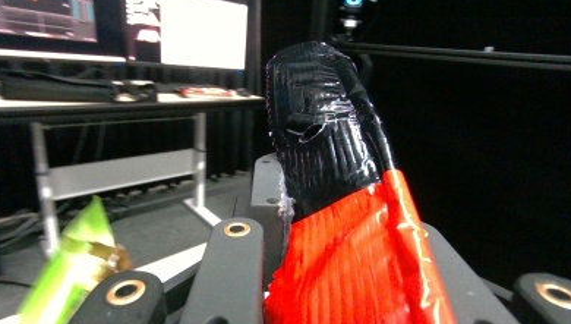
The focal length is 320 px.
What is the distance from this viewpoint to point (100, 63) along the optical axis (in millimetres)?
1365

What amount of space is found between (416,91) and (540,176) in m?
0.499

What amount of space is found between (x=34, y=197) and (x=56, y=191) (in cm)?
36.0

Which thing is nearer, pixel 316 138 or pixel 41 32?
pixel 316 138

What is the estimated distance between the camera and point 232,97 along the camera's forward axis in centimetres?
134.4

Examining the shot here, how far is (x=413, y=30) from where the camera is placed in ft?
4.029

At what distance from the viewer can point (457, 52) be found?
1.084 m

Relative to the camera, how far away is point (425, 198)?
130.4cm

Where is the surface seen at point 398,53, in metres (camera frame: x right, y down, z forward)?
(0.439, -0.420, 1.235)

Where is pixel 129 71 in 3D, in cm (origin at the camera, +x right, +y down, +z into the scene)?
(-77.3, -45.0, 154.7)

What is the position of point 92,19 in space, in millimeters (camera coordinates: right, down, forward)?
(-786, -580, 1265)

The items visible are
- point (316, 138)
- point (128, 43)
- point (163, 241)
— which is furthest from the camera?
point (163, 241)

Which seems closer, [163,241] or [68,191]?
[68,191]

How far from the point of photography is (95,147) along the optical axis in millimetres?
1611

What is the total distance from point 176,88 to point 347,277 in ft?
4.778

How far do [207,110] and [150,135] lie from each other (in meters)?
0.744

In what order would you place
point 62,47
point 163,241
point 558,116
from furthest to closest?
point 163,241
point 62,47
point 558,116

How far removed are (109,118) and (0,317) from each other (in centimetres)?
81.7

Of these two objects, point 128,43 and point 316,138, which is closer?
point 316,138

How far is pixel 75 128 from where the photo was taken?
4.981 feet

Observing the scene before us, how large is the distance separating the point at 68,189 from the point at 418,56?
1.596 m

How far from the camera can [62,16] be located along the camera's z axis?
1.195 m

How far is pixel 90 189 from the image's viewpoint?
1498 mm
